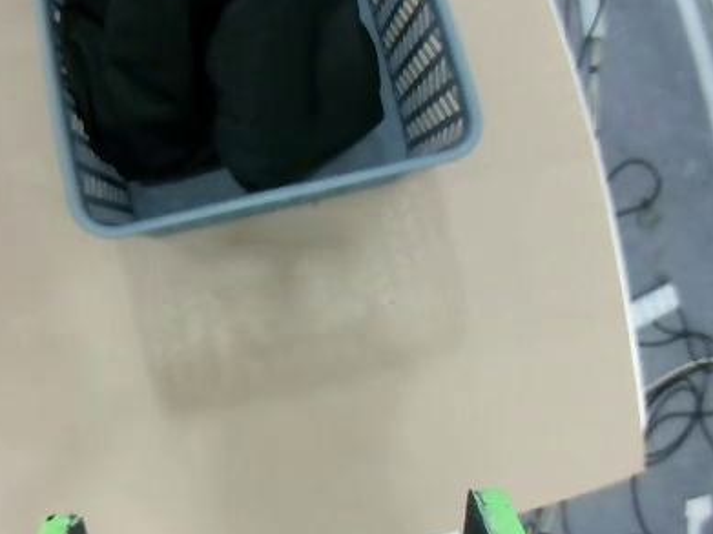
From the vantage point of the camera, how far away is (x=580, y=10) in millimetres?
1456

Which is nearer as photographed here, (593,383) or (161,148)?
(161,148)

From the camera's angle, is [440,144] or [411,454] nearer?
[440,144]

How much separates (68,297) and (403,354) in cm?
24.2

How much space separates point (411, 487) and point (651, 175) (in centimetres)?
125.4

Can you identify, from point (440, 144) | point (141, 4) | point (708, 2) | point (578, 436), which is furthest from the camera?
point (708, 2)

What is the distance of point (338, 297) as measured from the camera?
1.527 feet

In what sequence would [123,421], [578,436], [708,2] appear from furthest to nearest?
[708,2], [578,436], [123,421]

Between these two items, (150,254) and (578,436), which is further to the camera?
(578,436)

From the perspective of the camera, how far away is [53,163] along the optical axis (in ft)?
1.447

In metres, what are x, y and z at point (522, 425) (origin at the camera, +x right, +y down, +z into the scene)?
(0.126, 0.117, 0.482)

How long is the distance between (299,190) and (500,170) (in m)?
0.196

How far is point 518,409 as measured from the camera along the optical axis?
482 mm

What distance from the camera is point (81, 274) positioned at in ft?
1.446

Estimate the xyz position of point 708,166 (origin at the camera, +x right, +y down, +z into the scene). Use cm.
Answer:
(87.2, -26.9, 148.7)

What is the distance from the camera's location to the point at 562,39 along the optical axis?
0.496m

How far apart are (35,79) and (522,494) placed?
19.06 inches

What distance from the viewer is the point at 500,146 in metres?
0.486

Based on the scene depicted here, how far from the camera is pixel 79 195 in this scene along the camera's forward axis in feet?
1.057

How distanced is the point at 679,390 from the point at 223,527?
1.341m

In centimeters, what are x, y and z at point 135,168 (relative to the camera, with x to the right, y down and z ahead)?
(-13.0, -6.1, 37.9)

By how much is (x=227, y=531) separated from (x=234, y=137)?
0.925 feet

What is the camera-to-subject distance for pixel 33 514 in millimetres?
427
